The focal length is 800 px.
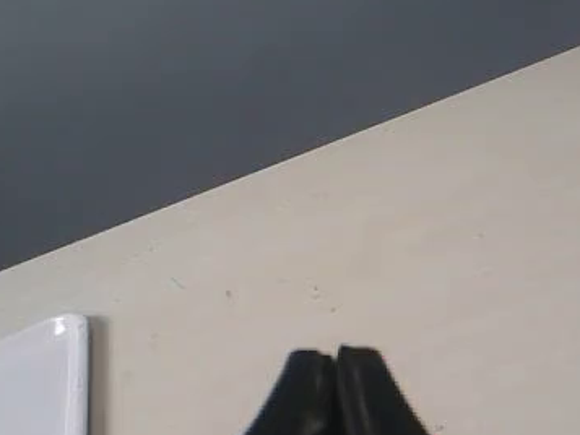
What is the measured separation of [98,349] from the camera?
1.820 feet

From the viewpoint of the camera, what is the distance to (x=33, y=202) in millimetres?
943

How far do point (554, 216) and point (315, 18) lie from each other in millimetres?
494

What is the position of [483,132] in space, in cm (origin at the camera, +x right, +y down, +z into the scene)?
(15.0, -6.6, 61.3)

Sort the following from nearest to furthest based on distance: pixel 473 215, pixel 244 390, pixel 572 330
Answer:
pixel 572 330, pixel 244 390, pixel 473 215

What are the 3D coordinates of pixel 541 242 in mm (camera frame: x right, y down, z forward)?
(150, 15, 469)

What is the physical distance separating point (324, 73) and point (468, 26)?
0.606ft

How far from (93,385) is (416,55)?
23.23 inches

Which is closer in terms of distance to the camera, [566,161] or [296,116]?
[566,161]

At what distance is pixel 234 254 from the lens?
0.60 metres

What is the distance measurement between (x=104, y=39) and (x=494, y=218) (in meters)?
0.53

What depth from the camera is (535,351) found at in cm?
39.7

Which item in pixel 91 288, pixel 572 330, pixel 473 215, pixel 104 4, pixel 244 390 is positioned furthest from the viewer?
pixel 104 4

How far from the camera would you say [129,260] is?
0.65 meters

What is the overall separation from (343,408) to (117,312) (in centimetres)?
51.1

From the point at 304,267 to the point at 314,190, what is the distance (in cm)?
10.5

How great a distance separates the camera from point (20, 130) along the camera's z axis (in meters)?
0.90

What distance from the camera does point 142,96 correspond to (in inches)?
35.66

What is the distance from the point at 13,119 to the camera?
89.2 centimetres

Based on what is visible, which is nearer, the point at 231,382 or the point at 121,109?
the point at 231,382

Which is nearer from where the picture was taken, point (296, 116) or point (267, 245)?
point (267, 245)

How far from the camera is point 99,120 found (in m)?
0.91

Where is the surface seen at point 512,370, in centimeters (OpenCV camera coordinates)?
(11.0, 7.6, 39.1)
